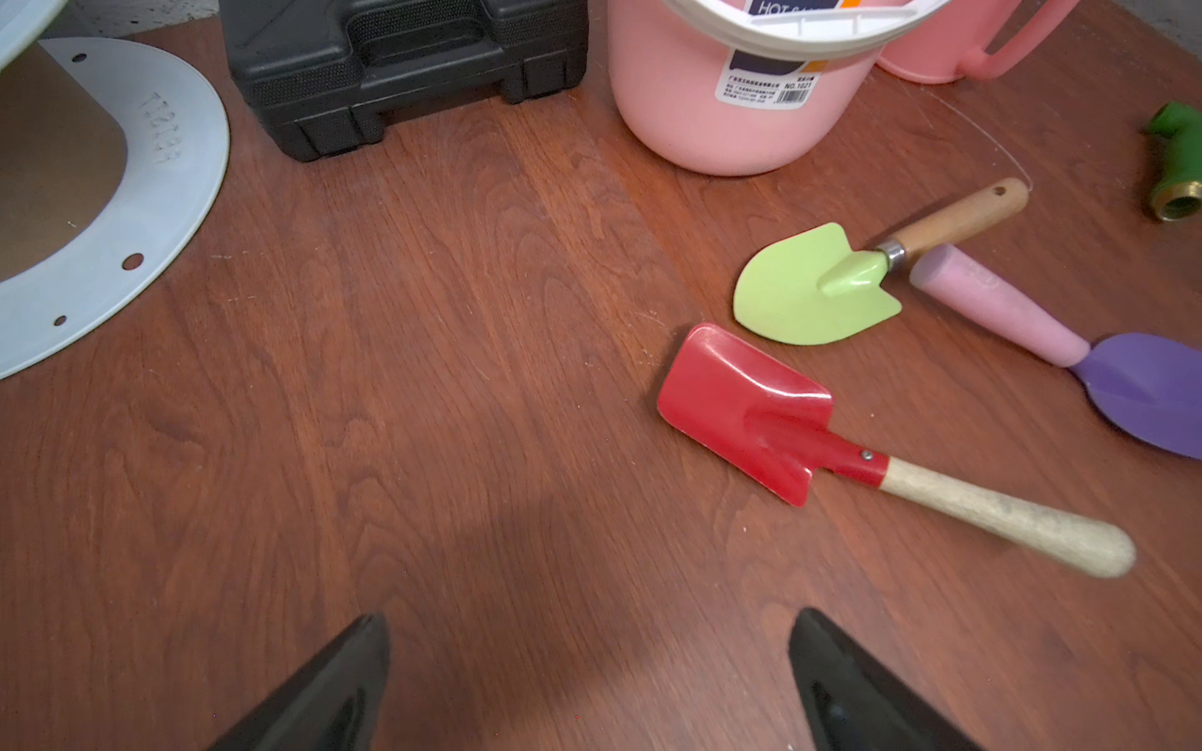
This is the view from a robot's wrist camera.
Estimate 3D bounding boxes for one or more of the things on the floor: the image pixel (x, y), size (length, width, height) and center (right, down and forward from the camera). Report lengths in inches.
1. red shovel: [764, 417]; [8.0, 2.4, 1.6]; [5.1, 1.5, 8.2] in

